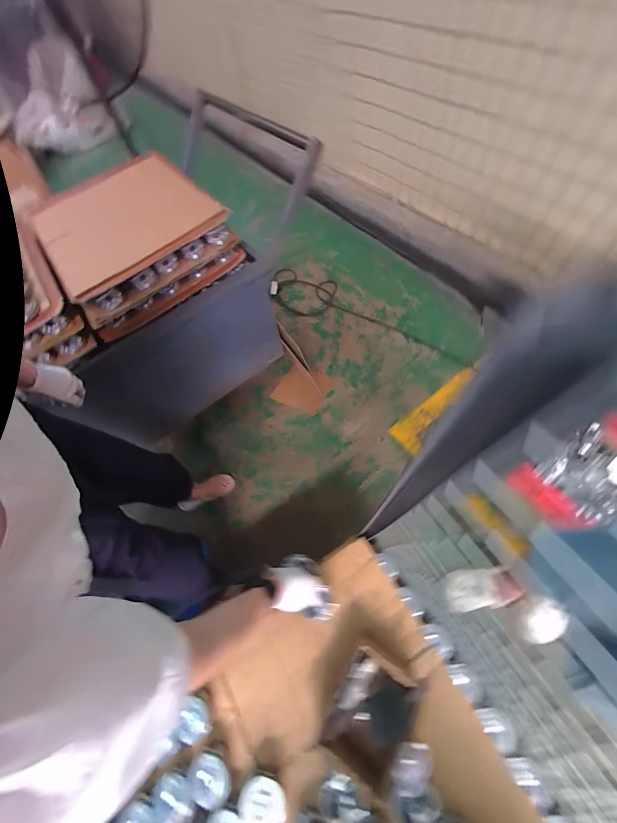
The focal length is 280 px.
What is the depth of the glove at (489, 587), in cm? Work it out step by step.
Edge pixels: (446, 601), (524, 589)
Physical span ≈ 27.9 cm
Span in the image = sqrt((524 - 446)^2 + (601 - 589)^2) = 79 px
Depth = focal length * physical span / span in the image = 280 * 27.9 / 79 = 98.9 cm
